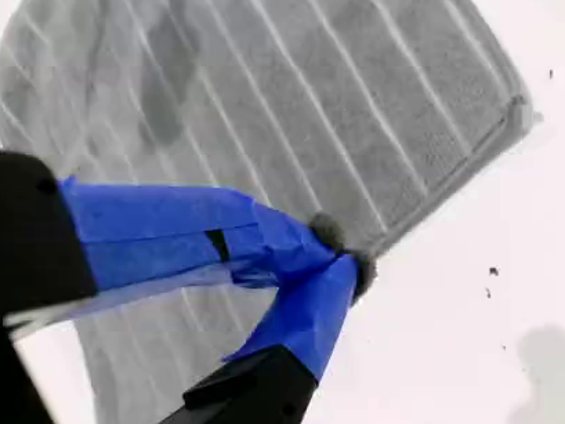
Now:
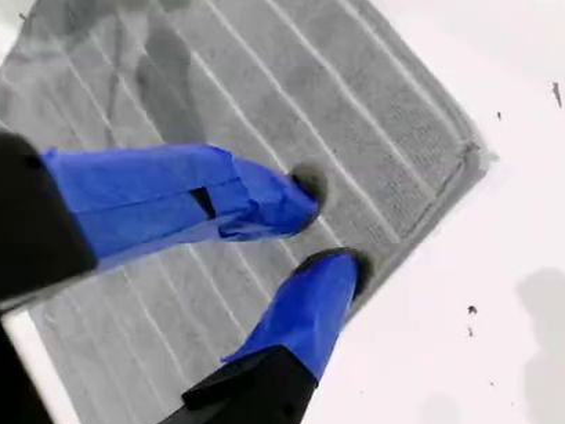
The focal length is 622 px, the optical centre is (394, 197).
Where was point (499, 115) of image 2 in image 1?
[551, 73]
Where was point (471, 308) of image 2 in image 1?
[493, 269]
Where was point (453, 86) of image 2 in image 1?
[507, 38]
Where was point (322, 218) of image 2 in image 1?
[352, 164]
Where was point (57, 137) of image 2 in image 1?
[91, 50]
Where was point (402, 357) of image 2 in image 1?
[413, 310]
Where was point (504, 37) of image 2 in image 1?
out of view
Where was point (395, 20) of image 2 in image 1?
out of view
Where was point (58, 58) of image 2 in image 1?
out of view
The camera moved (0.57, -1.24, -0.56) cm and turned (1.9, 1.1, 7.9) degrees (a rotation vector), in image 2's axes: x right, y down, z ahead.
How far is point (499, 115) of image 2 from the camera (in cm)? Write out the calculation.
Same point in image 1: (551, 73)
Lens distortion: small
Without the rotation = (551, 73) rotated by (-1.9, -1.1, -7.9) degrees = (521, 75)
Shift in y = 75 − 115 = -40 px
Pixels from centre = 75 − 197 = -122 px
Depth = (focal length × move down − pixels from centre × move ahead) / shift = (622 × (-1.24) − (-122) × (-0.56)) / (-40) = (-771.28 − 68.32) / (-40) = -839.6 / (-40) = 21.0 cm
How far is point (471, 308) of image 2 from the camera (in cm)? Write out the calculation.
Same point in image 1: (493, 269)
Lens distortion: small
Without the rotation = (493, 269) rotated by (-1.9, -1.1, -7.9) degrees = (492, 276)
Shift in y = 276 − 308 = -32 px
Pixels from centre = 276 − 197 = 79 px
Depth = (focal length × move down − pixels from centre × move ahead) / shift = (622 × (-1.24) − 79 × (-0.56)) / (-32) = (-771.28 − (-44.24)) / (-32) = -727.04 / (-32) = 22.7 cm
